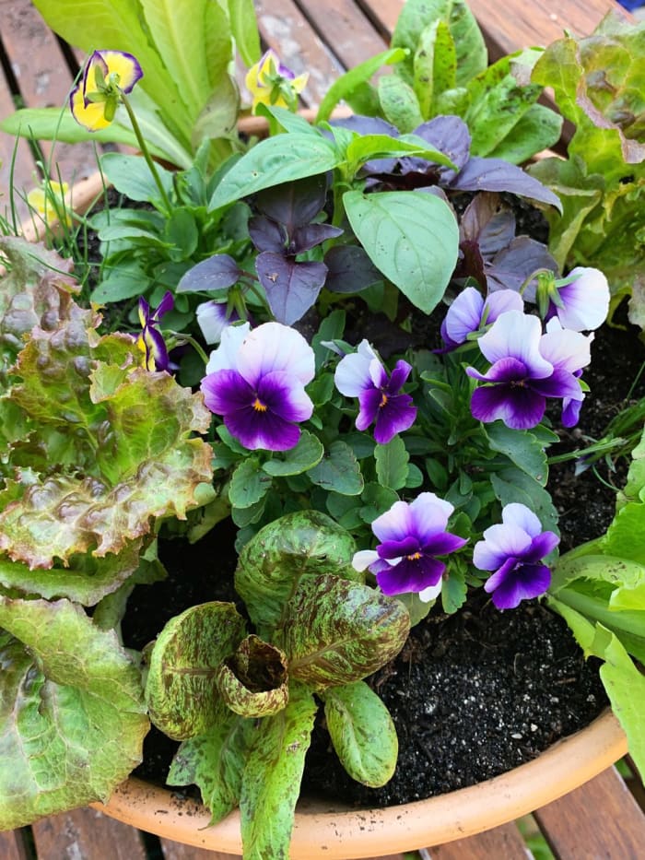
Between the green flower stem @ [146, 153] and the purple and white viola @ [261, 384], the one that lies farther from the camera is the green flower stem.
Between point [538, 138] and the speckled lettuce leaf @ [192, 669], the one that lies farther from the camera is point [538, 138].
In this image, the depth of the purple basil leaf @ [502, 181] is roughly 22.4 in.
